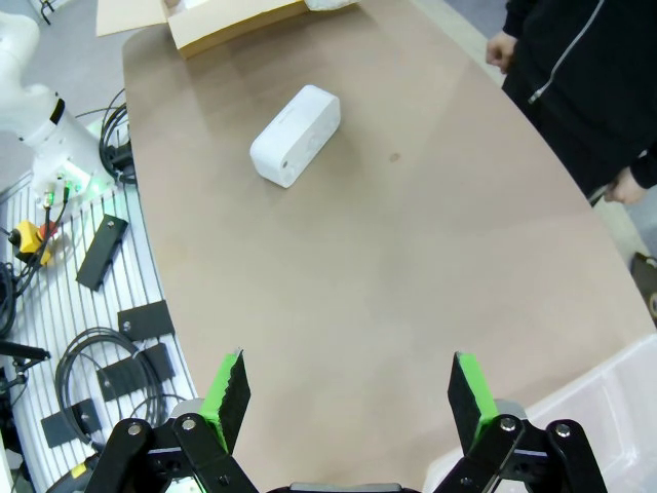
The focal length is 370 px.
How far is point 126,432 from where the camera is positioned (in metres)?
0.086

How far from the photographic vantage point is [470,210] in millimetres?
464

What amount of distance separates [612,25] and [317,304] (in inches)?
23.61

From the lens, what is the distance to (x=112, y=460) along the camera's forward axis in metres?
0.075

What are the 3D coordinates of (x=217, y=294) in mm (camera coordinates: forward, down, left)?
(448, 50, 139)

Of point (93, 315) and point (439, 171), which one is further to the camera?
point (93, 315)

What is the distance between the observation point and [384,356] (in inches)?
16.10

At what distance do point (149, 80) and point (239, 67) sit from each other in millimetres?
187

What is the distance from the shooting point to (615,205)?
1388 millimetres

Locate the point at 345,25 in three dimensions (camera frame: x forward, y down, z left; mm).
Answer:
(611, -433, -31)

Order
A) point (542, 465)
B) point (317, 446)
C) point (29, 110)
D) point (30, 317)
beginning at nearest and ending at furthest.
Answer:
1. point (542, 465)
2. point (317, 446)
3. point (29, 110)
4. point (30, 317)

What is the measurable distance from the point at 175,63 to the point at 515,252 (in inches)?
26.56

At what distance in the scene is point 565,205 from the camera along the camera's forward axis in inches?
17.99

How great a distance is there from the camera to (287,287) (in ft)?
1.461

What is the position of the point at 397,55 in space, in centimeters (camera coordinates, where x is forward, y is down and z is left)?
(57.2, -34.2, -11.9)

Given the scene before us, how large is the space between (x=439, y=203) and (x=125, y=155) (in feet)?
2.059

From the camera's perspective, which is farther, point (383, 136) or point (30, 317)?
point (30, 317)

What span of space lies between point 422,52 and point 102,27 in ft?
1.888

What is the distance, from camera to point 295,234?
1.538 ft

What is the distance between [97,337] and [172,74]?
0.500 m

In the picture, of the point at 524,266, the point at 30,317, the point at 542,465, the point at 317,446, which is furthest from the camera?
the point at 30,317

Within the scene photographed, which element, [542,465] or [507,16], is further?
[507,16]

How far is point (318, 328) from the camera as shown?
426 mm
